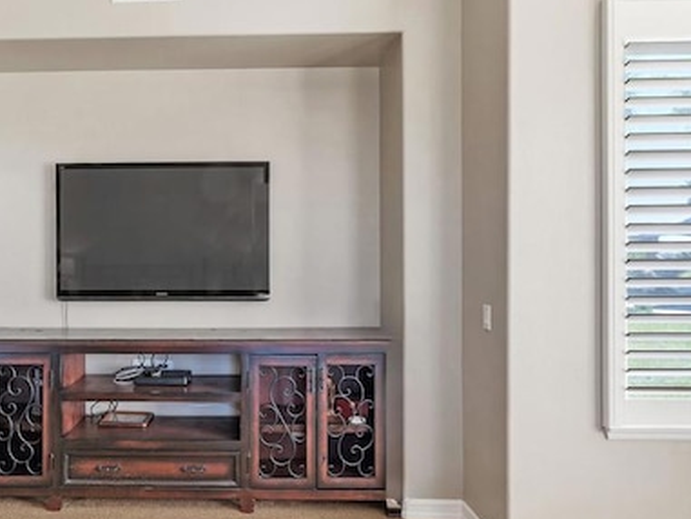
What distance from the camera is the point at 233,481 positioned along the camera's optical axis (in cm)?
332

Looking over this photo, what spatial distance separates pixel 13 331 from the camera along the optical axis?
3.57 metres

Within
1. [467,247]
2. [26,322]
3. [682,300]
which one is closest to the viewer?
[682,300]

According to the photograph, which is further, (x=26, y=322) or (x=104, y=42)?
(x=26, y=322)

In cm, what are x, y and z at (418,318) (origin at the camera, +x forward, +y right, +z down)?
(323, 35, 28)

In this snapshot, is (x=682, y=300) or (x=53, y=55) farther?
(x=53, y=55)

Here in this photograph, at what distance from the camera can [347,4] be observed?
3136mm

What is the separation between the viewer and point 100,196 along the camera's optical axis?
11.9 ft

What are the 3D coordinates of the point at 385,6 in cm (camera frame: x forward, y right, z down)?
(314, 19, -124)

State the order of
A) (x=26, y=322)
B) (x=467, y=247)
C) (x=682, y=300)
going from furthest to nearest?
(x=26, y=322) → (x=467, y=247) → (x=682, y=300)

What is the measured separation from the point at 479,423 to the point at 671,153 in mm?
1418

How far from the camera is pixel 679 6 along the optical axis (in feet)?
8.51

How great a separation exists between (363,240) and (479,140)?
1.07m

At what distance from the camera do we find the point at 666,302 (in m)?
2.64

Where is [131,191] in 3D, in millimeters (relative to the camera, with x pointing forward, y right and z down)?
(3610, -1210, -386)

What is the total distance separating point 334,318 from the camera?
381 cm

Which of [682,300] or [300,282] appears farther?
[300,282]

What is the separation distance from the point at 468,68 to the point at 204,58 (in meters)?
1.45

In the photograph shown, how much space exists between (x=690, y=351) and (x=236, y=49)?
252 cm

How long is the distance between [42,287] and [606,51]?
10.6ft

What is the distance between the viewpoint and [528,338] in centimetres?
272

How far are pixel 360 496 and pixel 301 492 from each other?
0.29 metres

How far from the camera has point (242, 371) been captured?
130 inches
